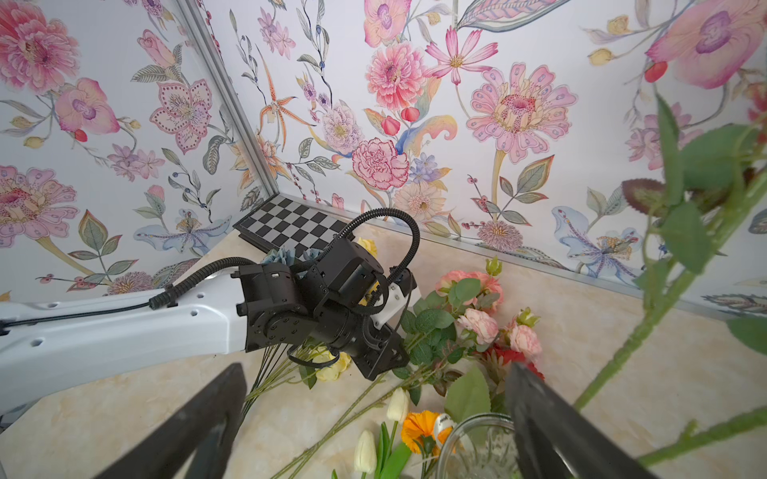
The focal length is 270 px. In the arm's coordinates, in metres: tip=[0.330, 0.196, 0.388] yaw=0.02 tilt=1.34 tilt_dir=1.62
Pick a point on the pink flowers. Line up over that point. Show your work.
Pink flowers: at (477, 323)
Where the gripper would land: below the image
Offset right in the image ~ 0.114 m
Offset up in the image ~ 0.187 m
Image right, in the arm's axes = (cos(yaw), sin(yaw)) = (cos(0.02), sin(0.02)) = (1.000, 0.020)
Image up, in the arm's axes = (-sin(yaw), cos(yaw)) = (-0.020, 1.000)
Move = offset right * image right + offset up * image up = 0.114 * (1.000, 0.020) + 0.187 * (-0.020, 1.000) = (0.110, 0.189) m
Target = tip + move = (0.330, 0.196) + (0.110, 0.189) = (0.440, 0.385) m
Distance to move = sqrt(0.110**2 + 0.189**2) = 0.219 m
Lined up to begin with (within 0.02 m)? 0.219 >= 0.02, so no
